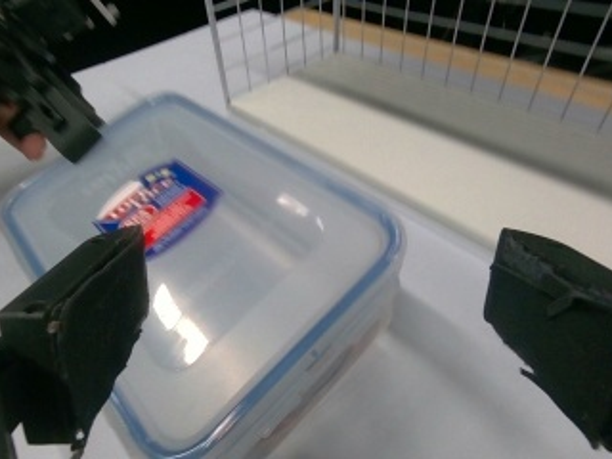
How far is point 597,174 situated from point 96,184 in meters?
0.317

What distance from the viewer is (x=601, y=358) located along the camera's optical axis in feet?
0.223

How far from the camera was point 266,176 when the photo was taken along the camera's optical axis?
8.33 inches

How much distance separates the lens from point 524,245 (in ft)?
0.277

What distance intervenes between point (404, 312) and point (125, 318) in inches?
7.16

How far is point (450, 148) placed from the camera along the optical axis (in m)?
0.322

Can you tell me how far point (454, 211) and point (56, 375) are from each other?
9.91 inches

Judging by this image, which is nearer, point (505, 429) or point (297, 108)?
point (505, 429)

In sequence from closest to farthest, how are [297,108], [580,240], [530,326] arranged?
1. [530,326]
2. [580,240]
3. [297,108]

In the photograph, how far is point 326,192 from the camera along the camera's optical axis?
7.93 inches

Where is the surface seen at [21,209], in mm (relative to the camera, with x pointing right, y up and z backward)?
(-155, 11, -215)

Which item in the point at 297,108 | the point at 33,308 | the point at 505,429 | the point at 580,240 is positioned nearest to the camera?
the point at 33,308

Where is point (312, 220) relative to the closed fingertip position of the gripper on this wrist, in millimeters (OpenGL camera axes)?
(3, 10, -80)

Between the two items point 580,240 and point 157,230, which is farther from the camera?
point 580,240

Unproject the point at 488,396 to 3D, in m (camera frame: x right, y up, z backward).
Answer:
(0.085, -0.078, -0.200)

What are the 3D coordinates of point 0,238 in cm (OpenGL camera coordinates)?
(-22.3, -0.6, -28.6)

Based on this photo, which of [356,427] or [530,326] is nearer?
[530,326]

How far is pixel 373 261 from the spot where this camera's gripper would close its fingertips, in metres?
0.068

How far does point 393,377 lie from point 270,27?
0.520 meters

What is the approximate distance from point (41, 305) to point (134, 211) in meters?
0.155

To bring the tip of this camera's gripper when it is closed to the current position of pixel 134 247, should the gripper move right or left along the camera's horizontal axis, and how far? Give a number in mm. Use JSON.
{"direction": "left", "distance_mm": 36}

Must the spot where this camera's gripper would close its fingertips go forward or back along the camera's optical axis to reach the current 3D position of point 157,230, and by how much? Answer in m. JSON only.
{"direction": "forward", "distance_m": 0.085}

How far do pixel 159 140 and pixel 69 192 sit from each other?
0.188 ft

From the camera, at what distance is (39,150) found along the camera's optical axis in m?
0.272

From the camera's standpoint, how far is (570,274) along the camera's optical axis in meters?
0.075

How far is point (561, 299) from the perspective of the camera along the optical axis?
7.5 cm

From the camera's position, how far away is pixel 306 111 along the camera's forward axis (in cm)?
37.3
